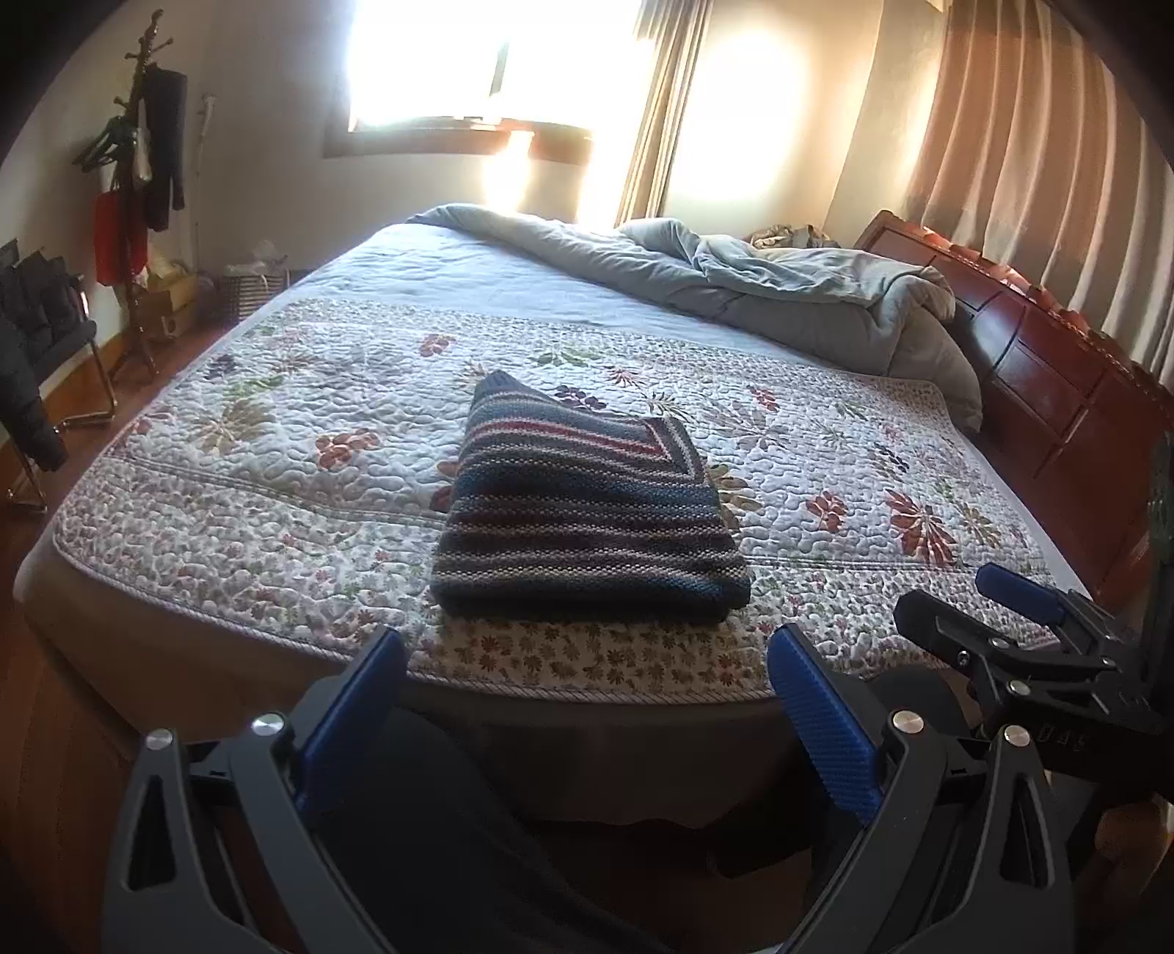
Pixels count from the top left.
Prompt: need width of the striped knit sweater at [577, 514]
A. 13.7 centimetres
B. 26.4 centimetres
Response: B

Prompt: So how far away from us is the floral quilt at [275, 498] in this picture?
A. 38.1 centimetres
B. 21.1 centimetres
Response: A

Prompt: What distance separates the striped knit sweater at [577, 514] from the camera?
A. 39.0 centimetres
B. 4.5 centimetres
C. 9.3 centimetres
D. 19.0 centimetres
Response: A

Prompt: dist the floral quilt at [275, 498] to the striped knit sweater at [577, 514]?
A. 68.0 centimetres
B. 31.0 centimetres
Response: B

